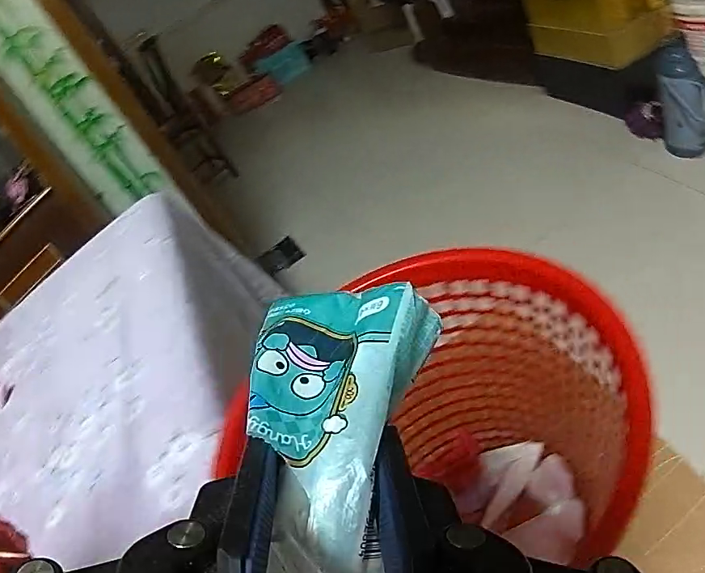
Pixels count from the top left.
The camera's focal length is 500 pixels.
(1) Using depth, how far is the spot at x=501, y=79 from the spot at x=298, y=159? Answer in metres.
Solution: 1.184 metres
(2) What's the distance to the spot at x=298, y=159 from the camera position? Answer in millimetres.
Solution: 2688 millimetres
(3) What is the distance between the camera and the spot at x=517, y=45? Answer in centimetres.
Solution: 208.8 centimetres
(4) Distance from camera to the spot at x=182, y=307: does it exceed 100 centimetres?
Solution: Nope
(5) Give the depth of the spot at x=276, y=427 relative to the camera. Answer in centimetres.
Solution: 11.0 centimetres
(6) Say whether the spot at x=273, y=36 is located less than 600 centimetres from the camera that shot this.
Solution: Yep
